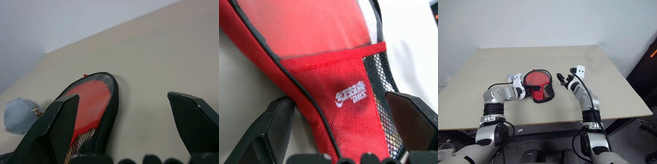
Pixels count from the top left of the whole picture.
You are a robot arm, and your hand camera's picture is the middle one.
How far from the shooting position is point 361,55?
13.4 centimetres

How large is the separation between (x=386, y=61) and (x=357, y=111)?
0.082 metres

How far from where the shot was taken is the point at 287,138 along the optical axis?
0.078m

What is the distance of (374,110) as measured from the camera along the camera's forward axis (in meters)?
0.127

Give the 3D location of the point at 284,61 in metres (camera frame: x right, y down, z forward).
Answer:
(-0.027, -0.013, 0.083)

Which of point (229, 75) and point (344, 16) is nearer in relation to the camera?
point (229, 75)

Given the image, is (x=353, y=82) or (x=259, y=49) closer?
(x=259, y=49)

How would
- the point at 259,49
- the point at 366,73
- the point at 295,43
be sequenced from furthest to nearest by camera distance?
1. the point at 366,73
2. the point at 295,43
3. the point at 259,49

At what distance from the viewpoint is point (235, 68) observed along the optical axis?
0.287ft

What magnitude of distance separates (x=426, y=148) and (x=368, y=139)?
5.6 cm

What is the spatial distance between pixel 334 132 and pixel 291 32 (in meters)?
0.078

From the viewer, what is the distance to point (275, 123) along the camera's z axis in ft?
0.221

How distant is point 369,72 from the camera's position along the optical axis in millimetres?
136

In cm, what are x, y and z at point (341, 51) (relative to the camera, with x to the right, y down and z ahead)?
(1.1, -2.8, 11.8)

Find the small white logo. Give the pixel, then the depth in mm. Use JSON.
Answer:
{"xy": [351, 97], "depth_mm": 113}

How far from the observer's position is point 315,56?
10.1 cm

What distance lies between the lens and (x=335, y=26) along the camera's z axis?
12.7 cm

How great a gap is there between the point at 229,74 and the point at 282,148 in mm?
58
